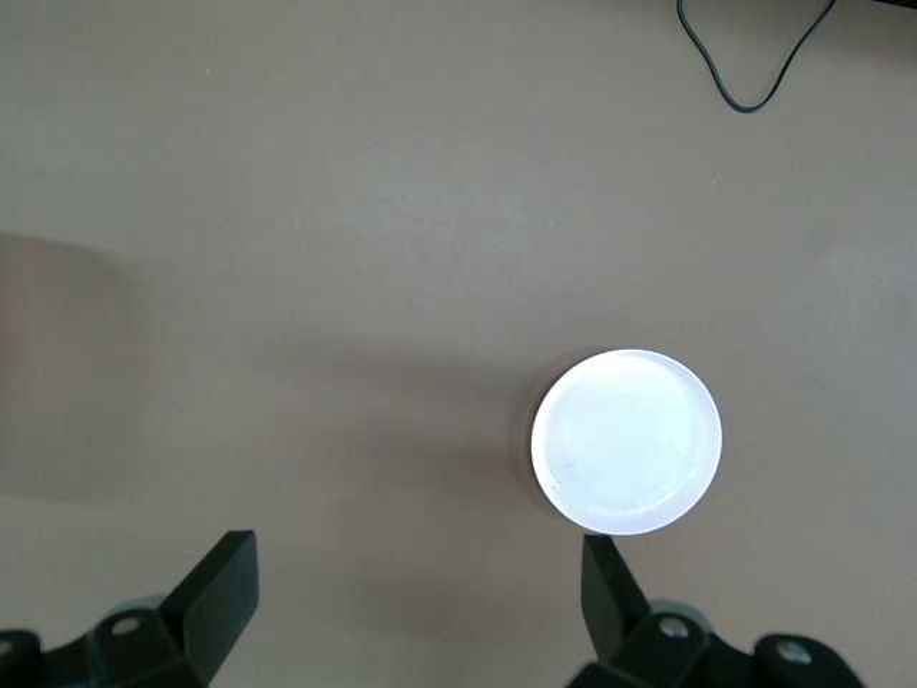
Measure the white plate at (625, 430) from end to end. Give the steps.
Physical span ≈ 18.5 cm
Edge pixels: (532, 442), (721, 442)
Span in pixels = 721 − 532 = 189 px
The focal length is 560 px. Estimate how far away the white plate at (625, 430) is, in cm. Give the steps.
Depth = focal length × physical span ÷ span in pixels = 560 × 18.5 ÷ 189 = 54.8 cm
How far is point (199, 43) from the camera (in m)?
0.510
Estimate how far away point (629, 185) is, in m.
0.528
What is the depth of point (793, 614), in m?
0.577
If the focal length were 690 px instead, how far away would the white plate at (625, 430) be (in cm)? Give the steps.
Depth = focal length × physical span ÷ span in pixels = 690 × 18.5 ÷ 189 = 67.5 cm
